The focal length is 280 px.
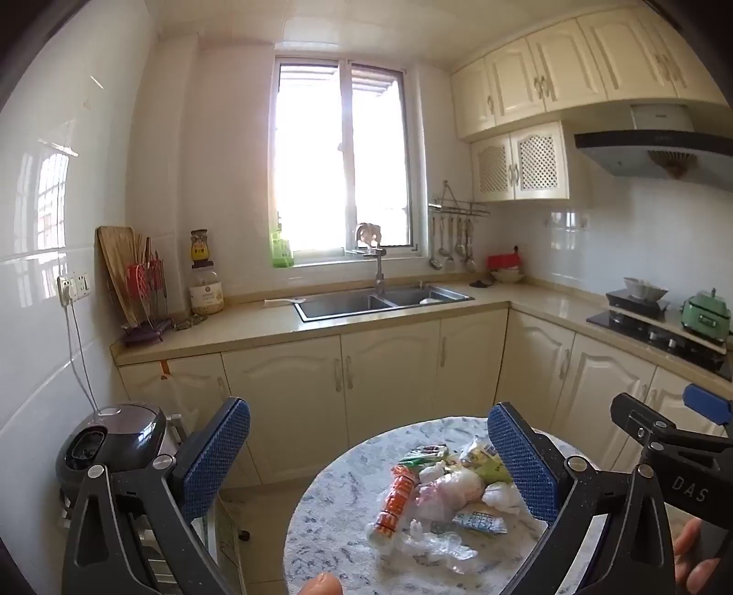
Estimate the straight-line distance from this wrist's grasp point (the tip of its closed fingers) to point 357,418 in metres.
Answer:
1.049

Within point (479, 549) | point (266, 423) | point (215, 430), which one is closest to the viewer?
point (215, 430)

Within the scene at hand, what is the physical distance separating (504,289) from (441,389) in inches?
27.04

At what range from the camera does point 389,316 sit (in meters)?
1.062

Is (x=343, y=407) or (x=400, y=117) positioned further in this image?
(x=400, y=117)

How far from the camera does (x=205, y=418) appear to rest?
88.4cm

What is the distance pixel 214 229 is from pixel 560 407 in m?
1.763

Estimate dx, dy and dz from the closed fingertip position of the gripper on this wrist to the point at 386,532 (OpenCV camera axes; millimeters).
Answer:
(24, 246, 182)

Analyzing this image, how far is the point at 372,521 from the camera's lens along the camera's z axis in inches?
13.93

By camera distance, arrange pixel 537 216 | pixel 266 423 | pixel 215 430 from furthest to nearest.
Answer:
pixel 537 216
pixel 266 423
pixel 215 430

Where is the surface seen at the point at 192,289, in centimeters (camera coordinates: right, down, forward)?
(-77.8, -14.1, 111.3)

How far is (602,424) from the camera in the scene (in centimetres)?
81.7

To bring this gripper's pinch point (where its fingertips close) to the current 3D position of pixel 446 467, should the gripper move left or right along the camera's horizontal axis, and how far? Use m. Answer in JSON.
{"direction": "right", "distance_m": 0.121}

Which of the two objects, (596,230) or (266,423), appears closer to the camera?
(266,423)

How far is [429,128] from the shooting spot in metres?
1.461

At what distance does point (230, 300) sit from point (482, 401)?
1.359m

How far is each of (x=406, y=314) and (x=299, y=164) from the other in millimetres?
992

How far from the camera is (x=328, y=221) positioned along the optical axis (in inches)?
58.81

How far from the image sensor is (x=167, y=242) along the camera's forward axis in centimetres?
97.8

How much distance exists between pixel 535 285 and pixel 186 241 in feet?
6.538

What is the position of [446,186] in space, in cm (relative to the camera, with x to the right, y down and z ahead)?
(48.0, -82.4, 159.6)

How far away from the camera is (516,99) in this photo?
1031 mm

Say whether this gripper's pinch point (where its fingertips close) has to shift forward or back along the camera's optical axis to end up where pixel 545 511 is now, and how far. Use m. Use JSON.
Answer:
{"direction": "back", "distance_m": 0.070}

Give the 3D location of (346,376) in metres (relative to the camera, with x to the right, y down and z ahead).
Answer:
(-0.079, 0.201, 1.048)

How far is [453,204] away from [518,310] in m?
0.812

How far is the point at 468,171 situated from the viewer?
1624 millimetres
